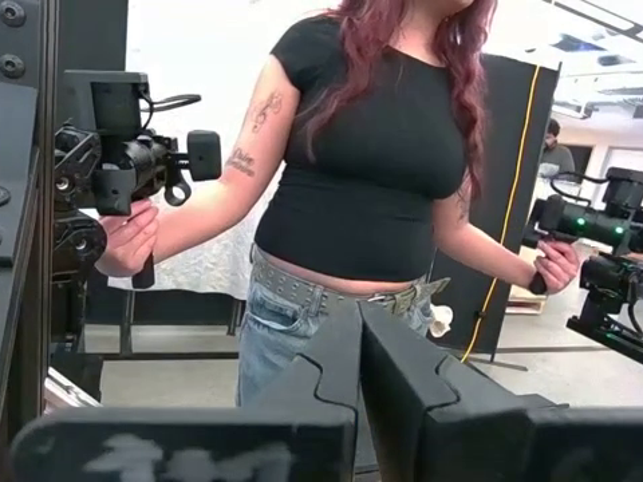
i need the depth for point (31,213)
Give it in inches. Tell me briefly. About 7.4 inches from the camera.
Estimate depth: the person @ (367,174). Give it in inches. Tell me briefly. 25.6 inches, roughly.
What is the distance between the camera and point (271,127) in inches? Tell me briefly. 24.7 inches, roughly.
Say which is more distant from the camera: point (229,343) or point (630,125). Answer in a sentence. It's point (630,125).
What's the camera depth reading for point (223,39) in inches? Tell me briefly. 80.2 inches.
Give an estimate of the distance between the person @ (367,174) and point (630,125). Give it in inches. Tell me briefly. 191.7 inches
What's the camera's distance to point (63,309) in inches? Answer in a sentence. Its depth is about 18.0 inches.
